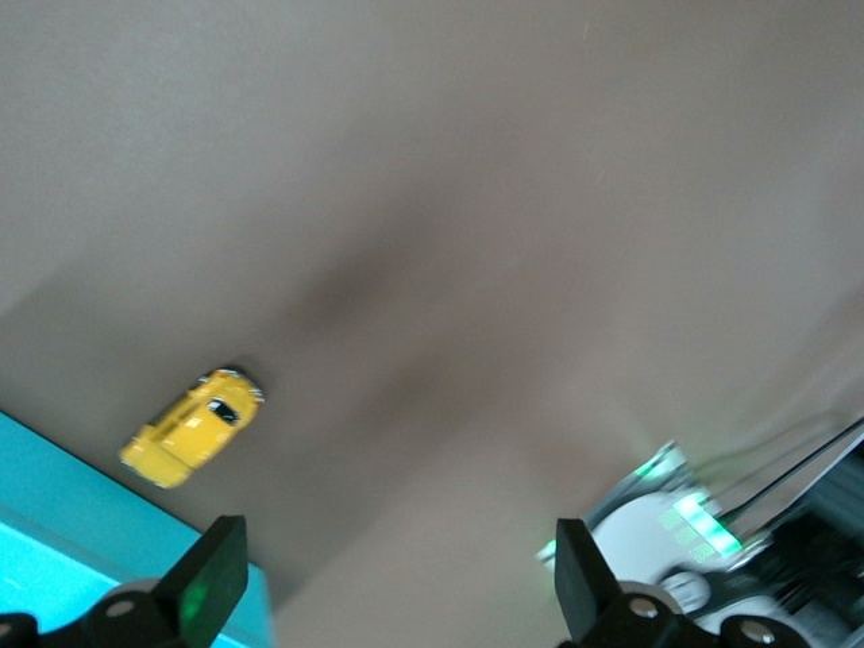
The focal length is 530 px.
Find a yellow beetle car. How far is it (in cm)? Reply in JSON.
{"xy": [176, 444], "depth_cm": 37.7}
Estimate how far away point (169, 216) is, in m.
0.355
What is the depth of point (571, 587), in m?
0.131
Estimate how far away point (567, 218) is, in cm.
45.2
